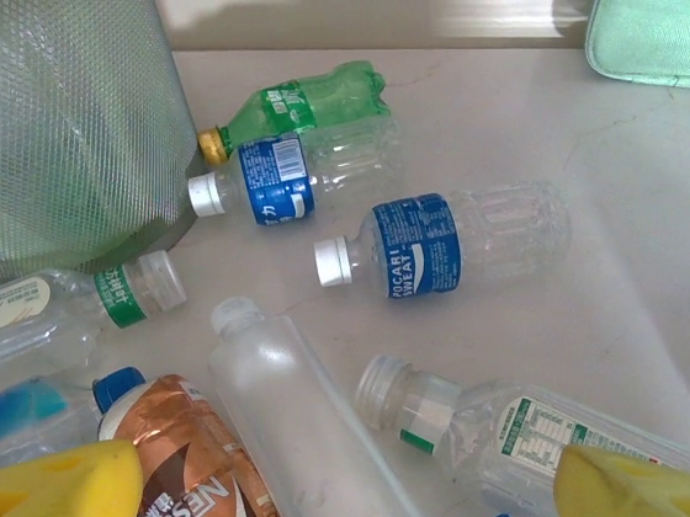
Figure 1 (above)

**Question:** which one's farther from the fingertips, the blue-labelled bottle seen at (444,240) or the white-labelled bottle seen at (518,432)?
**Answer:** the blue-labelled bottle

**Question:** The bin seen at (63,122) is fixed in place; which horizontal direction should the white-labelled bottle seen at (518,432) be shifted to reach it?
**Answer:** left

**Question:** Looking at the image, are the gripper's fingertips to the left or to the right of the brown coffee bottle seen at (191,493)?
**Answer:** right

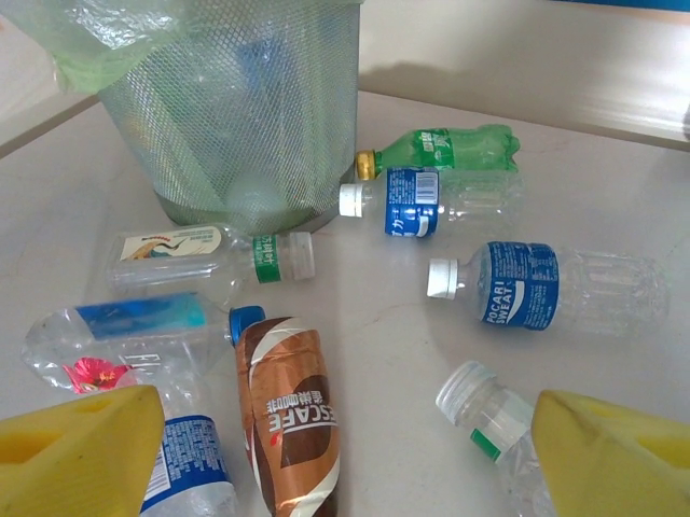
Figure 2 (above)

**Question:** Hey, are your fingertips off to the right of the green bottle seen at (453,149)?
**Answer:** no

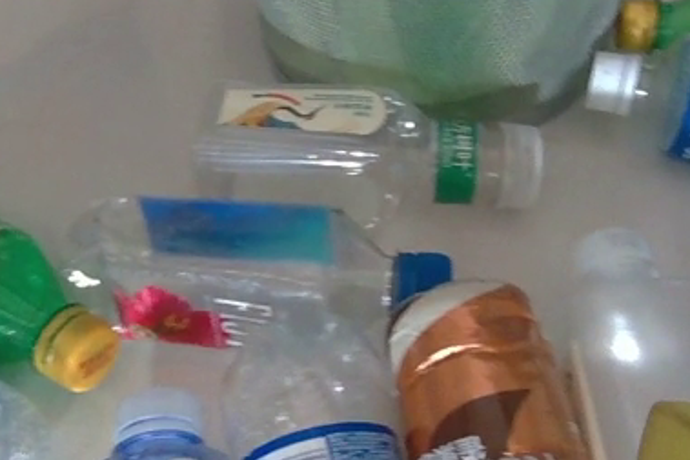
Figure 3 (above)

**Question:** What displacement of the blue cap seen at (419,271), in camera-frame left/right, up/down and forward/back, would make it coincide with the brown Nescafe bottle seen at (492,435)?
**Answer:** 1 cm right, 4 cm down and 7 cm back

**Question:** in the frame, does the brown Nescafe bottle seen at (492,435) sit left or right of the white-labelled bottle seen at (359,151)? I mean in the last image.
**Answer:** right

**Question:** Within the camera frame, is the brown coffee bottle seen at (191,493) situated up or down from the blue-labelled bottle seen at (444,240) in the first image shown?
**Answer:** down

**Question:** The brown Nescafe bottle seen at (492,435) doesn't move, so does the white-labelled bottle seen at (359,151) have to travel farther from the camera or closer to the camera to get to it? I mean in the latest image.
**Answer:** closer

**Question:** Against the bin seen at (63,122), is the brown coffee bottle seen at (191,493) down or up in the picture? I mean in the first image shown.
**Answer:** down

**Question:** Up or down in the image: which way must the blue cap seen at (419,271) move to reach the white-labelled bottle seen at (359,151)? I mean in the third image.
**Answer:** up

